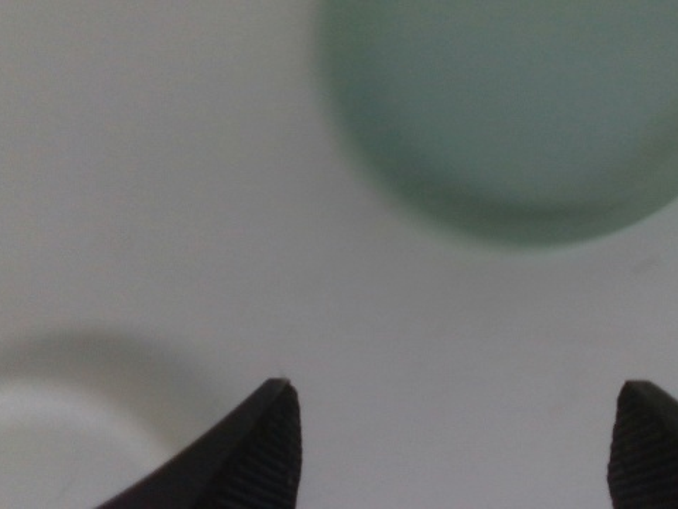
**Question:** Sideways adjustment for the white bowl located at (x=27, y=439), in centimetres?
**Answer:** 18.1 left

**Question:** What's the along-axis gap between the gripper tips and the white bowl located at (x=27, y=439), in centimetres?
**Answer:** 13.7

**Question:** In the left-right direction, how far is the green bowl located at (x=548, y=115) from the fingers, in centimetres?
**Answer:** 4.9 right

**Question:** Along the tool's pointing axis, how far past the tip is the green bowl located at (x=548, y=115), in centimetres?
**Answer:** 18.9

